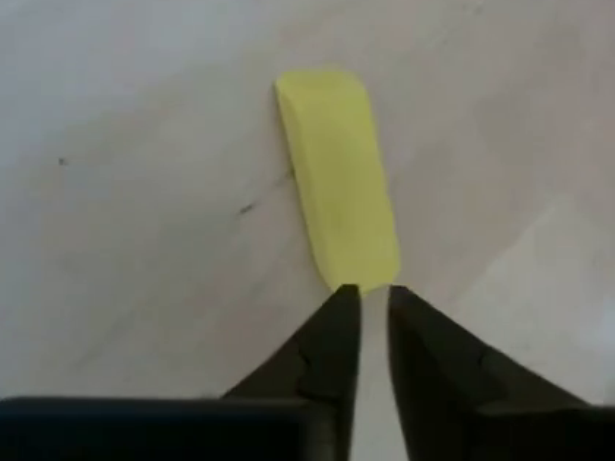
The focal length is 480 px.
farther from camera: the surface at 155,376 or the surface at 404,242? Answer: the surface at 404,242
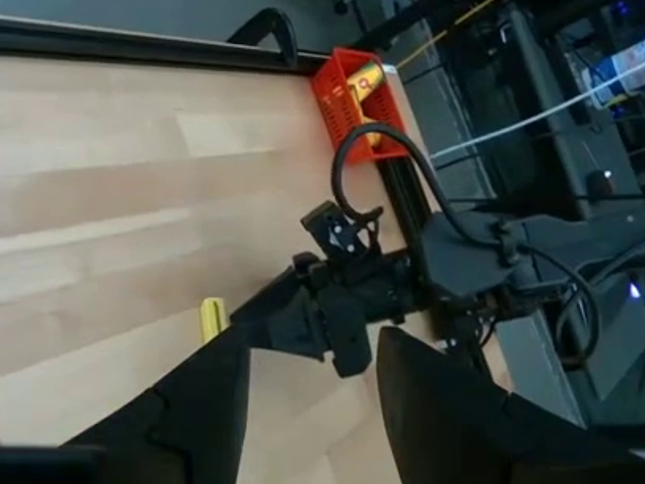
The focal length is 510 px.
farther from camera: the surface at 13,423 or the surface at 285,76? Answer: the surface at 285,76
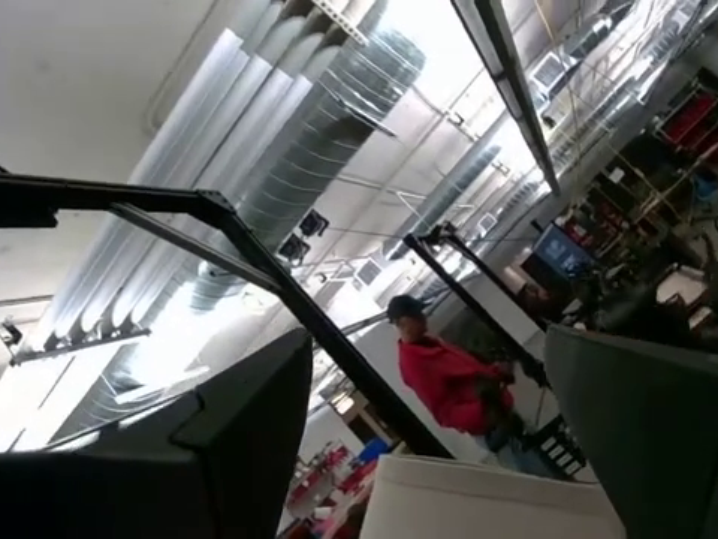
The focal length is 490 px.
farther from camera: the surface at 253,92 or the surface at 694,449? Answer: the surface at 253,92
